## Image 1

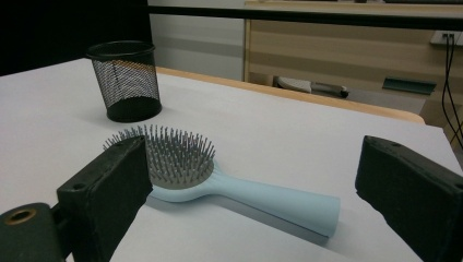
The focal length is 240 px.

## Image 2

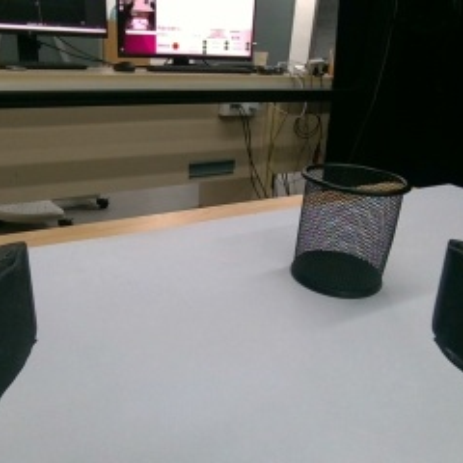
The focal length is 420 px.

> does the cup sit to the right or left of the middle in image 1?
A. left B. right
A
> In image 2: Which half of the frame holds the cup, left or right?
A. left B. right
B
